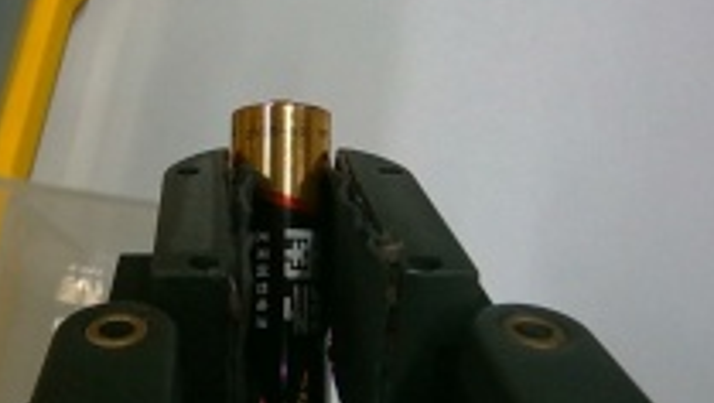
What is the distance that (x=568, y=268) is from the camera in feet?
0.892

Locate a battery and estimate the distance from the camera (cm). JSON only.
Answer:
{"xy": [281, 278], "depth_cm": 9.5}

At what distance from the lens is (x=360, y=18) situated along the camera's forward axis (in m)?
0.298

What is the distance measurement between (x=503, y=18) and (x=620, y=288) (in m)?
0.108

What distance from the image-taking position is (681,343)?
0.871 feet

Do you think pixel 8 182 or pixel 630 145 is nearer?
pixel 8 182

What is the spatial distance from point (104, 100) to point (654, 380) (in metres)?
0.220

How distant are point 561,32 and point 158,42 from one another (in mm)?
156

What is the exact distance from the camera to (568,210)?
27.8 centimetres

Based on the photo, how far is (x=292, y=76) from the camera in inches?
11.47

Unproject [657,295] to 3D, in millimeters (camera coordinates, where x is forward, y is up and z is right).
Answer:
(270, -31, 97)

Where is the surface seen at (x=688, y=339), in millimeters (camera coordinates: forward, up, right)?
(266, -45, 105)

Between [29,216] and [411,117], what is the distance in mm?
153

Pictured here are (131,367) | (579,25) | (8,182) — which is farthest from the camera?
(579,25)

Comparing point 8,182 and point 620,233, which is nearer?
point 8,182

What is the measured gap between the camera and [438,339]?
0.075 meters

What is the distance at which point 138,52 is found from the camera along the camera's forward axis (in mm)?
294

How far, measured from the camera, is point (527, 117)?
28.7 centimetres
